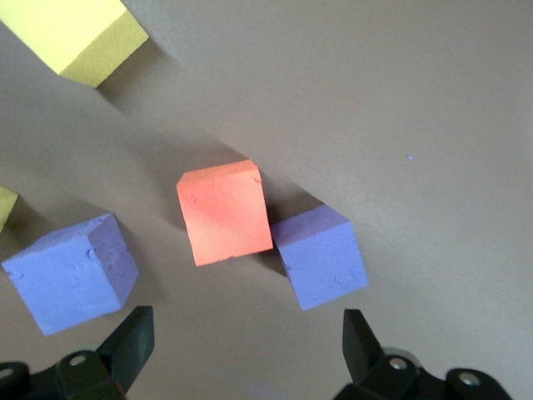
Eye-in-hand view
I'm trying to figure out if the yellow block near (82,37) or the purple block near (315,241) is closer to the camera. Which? yellow block
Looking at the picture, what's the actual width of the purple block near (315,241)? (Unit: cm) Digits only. 5.9
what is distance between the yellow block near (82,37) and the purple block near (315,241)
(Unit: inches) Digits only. 8.1
